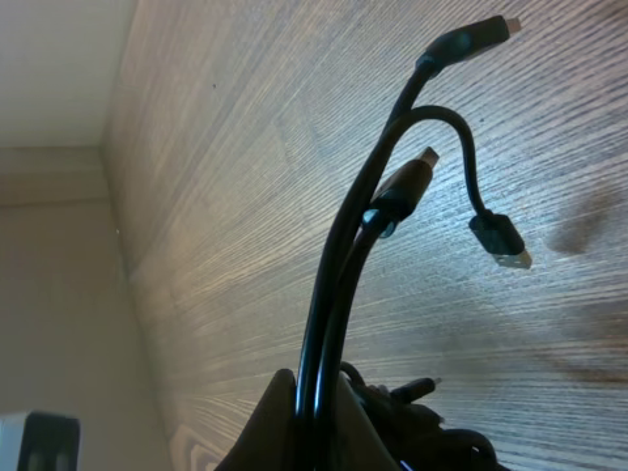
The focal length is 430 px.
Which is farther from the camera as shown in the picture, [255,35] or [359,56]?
[255,35]

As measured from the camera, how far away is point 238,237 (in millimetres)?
399

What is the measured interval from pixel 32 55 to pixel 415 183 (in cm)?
67.6

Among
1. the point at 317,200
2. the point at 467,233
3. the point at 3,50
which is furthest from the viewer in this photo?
the point at 3,50

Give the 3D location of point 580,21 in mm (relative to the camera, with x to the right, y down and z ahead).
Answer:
(96, -77, 151)

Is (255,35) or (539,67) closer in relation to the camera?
(539,67)

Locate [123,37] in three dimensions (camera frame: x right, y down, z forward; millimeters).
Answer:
(-269, -280, 593)

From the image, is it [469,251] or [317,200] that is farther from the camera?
[317,200]

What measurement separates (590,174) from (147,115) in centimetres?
54.1

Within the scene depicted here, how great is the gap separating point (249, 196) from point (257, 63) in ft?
0.358

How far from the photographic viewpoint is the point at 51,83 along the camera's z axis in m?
0.638

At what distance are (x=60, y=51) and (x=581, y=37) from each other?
2.142 ft

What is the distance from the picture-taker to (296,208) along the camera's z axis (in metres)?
0.315

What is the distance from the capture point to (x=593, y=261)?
0.160 m

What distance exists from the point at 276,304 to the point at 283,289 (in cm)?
1.9

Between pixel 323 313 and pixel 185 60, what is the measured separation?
428 millimetres

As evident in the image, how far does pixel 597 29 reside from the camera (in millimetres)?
147

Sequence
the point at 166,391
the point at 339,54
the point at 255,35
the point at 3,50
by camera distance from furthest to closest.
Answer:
1. the point at 166,391
2. the point at 3,50
3. the point at 255,35
4. the point at 339,54

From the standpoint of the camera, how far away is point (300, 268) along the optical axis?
32.2 cm

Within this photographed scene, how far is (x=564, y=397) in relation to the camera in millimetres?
177

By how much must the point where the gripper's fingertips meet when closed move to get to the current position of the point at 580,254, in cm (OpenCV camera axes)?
(10.4, -2.7, 6.9)

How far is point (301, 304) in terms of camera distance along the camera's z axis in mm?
330

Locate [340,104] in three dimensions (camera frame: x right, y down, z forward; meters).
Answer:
(0.016, -0.080, 0.258)

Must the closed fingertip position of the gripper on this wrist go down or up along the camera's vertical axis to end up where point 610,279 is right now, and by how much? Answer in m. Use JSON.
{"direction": "up", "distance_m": 0.018}

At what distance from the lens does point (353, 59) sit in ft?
0.799

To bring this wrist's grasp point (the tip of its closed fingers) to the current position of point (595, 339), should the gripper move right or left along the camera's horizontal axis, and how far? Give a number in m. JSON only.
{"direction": "right", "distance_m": 0.110}

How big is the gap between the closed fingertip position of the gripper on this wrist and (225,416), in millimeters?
461
